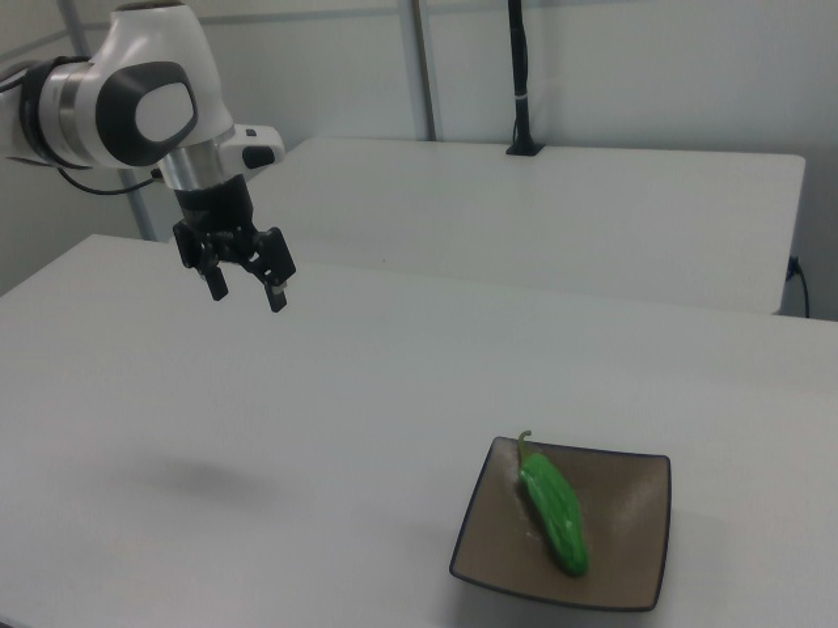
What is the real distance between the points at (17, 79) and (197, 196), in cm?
19.6
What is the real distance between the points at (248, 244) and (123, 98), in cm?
22.6
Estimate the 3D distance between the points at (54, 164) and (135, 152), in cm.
11.1
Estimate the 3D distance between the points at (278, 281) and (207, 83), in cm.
22.5
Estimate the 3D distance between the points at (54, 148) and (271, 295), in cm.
27.8
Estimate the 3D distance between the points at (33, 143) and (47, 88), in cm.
5.6
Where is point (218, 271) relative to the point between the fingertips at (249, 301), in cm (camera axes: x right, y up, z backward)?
-4.0, 3.7, -0.7
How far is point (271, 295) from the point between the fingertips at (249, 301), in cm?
5.6
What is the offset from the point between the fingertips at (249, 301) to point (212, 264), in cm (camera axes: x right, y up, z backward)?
-4.4, 4.4, 0.0
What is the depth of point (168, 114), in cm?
73.2
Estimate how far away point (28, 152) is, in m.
0.75
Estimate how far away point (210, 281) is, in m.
0.95
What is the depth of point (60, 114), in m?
0.71
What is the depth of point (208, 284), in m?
0.96
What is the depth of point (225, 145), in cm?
81.7
